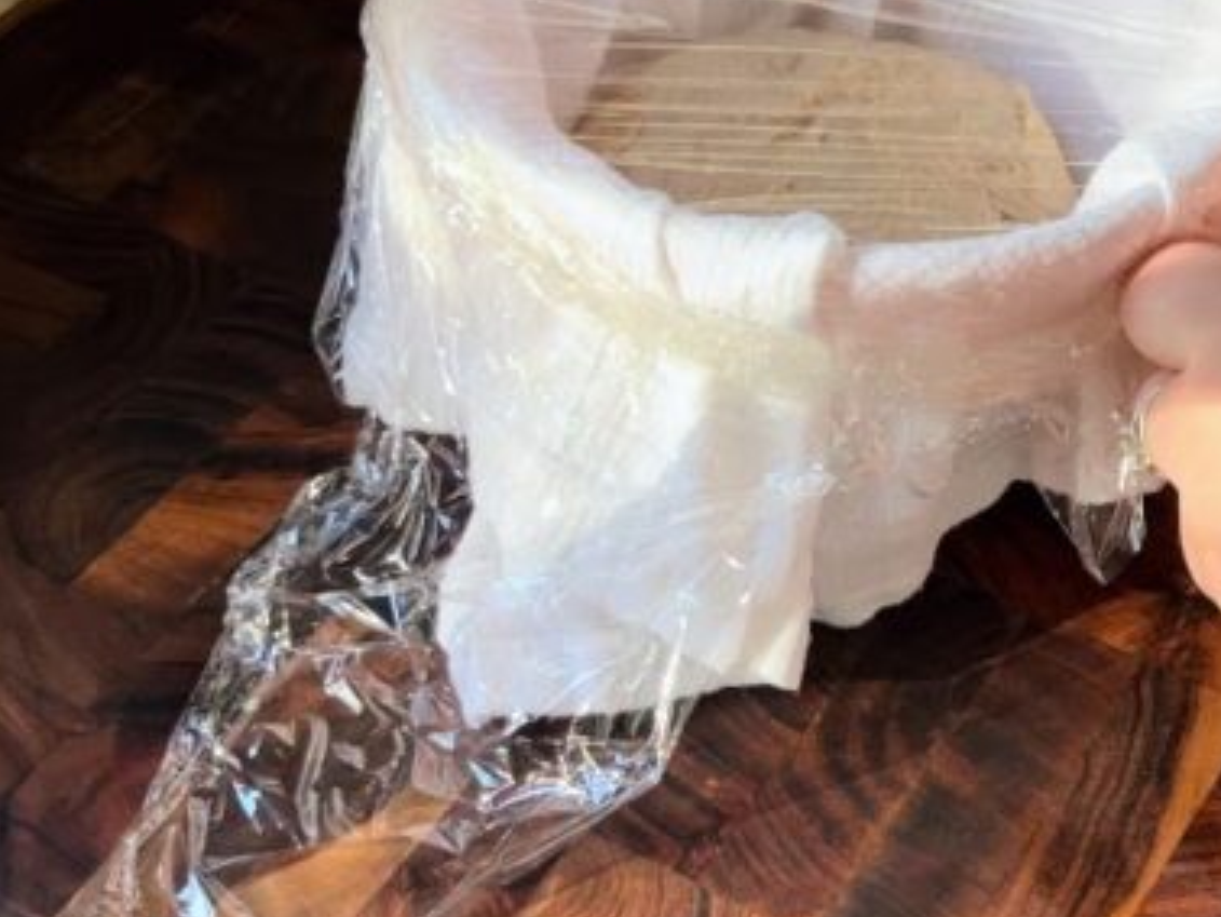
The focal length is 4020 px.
The estimated depth of the sourdough dough from the camera is 92 cm.
